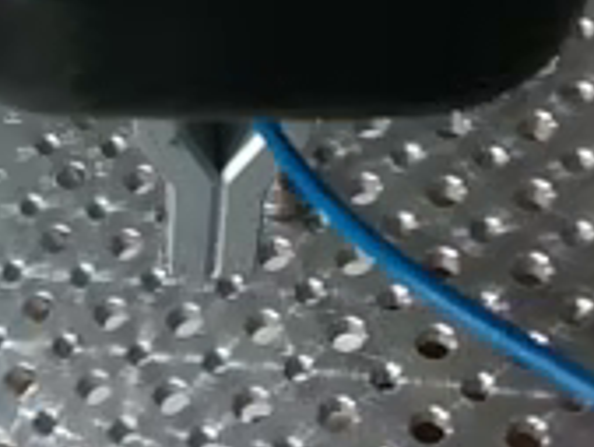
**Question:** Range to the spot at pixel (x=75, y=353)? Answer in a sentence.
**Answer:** The depth is 269 millimetres.

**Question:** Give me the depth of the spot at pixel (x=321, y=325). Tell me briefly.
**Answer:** About 264 millimetres.

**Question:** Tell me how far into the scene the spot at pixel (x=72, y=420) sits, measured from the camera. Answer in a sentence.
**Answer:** Its depth is about 261 millimetres.

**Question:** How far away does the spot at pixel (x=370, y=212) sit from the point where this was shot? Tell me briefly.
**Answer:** 277 millimetres from the camera.

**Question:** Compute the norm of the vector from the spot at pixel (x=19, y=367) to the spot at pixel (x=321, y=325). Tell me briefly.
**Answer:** Roughly 78 millimetres in a straight line.

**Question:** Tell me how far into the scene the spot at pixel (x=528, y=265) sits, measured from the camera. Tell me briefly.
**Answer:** Close to 268 millimetres.

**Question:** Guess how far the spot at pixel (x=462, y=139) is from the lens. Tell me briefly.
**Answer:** 283 millimetres, roughly.

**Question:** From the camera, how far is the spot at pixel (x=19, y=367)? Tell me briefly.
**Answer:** Roughly 269 millimetres from the viewpoint.

